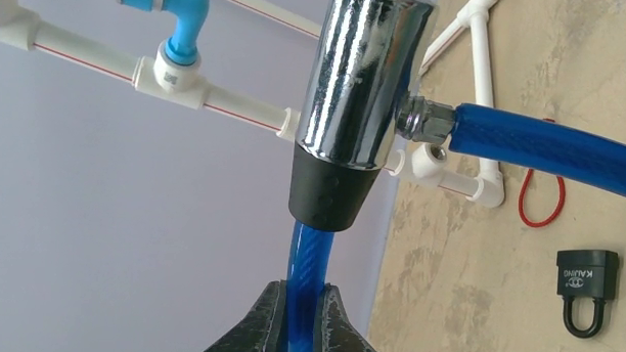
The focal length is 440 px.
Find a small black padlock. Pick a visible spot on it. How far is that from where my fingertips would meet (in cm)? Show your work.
Where the fingertips would meet: at (304, 294), depth ≈ 14.8 cm
Small black padlock: at (587, 266), depth ≈ 43.6 cm
Forward = object depth − fingertip depth = 43.6 − 14.8 = 28.8 cm
Right of the fingertips ≈ 26.7 cm
Down from the fingertips ≈ 2.0 cm
Total distance = √(forward² + right² + down²) = √(28.8² + 26.7² + 2.0²) = 39.3 cm
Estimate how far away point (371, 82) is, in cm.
9.7
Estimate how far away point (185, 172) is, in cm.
74.4
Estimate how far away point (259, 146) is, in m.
0.790
